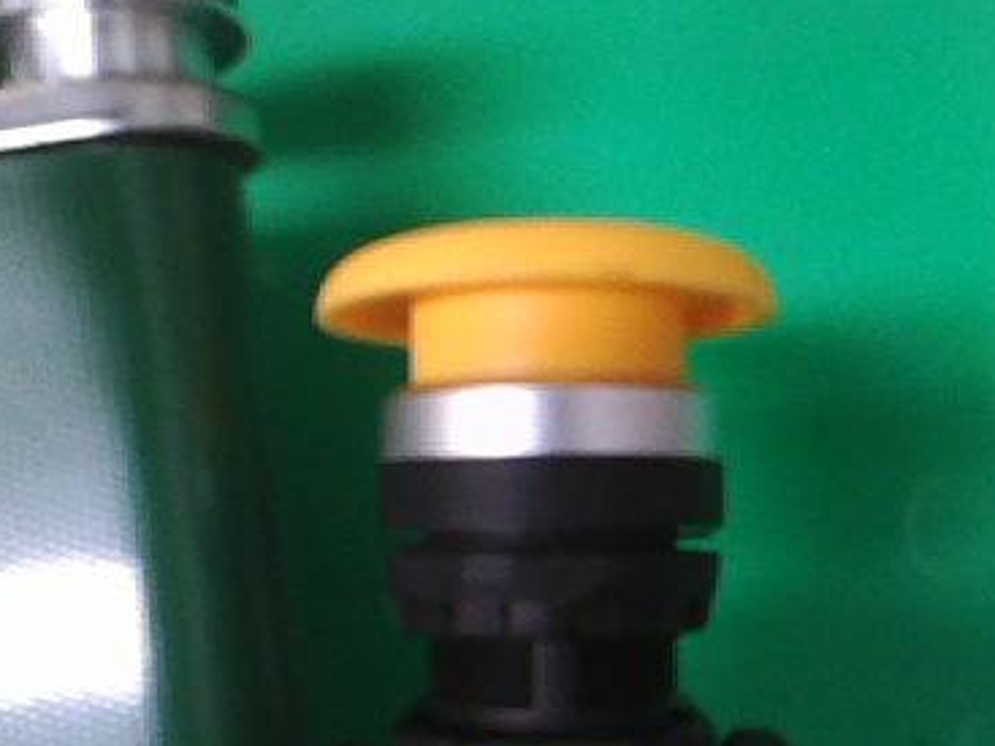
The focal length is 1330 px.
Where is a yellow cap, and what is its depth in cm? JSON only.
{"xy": [489, 297], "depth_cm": 10.1}
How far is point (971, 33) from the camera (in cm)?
19.8
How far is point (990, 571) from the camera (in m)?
0.194
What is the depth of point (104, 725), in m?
0.128
